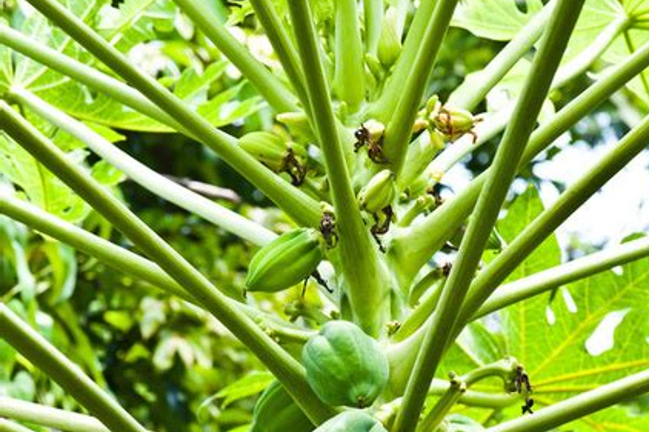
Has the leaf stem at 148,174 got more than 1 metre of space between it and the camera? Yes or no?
yes
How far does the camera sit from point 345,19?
~1.92 metres
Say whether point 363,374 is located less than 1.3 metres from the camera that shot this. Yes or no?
no
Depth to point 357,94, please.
~1.95 metres
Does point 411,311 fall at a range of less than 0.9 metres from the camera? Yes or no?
no
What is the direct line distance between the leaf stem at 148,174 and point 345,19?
~0.24 metres
